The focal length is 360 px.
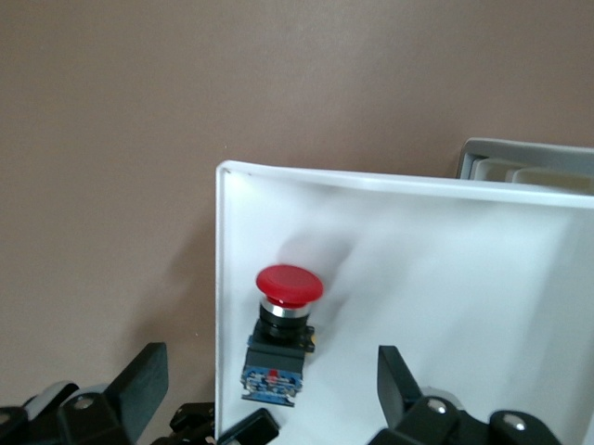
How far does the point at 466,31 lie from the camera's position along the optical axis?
30.5 cm

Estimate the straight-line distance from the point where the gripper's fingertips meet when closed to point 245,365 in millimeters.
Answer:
63

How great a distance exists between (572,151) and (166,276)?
0.370m

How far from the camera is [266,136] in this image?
343 millimetres

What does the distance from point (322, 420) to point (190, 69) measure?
0.317 m

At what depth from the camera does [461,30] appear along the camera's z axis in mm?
305

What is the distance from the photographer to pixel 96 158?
1.184ft

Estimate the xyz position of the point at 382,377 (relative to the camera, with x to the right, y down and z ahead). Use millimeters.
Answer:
(32, 60, 138)

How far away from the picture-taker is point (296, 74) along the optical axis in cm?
32.5

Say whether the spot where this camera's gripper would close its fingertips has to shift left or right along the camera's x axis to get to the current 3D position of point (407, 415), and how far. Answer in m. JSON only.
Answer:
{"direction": "right", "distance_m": 0.042}

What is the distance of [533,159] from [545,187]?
2.16 inches

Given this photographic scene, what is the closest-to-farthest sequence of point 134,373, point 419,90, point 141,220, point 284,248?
point 134,373 < point 284,248 < point 419,90 < point 141,220

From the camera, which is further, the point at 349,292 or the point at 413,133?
the point at 413,133

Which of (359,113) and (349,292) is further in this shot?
(359,113)

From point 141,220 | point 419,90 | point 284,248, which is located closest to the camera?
point 284,248

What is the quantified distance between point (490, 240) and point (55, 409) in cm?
30.7

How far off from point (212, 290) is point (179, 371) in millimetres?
120

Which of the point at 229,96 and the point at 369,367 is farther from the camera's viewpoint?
the point at 229,96

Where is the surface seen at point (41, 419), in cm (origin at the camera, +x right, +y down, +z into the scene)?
(-7.7, 5.8, 10.6)

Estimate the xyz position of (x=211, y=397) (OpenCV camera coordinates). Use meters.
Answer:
(-0.109, 0.214, 0.440)

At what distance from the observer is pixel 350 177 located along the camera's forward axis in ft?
0.576

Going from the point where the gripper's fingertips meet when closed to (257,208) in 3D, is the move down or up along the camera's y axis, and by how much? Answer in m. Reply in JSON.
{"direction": "up", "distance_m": 0.069}

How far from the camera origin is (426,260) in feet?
0.696

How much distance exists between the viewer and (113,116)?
13.68 inches

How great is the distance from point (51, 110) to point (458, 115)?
0.390m

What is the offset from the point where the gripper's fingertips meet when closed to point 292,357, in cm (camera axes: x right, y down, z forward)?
(0.7, 2.1, 5.4)

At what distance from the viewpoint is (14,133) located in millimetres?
360
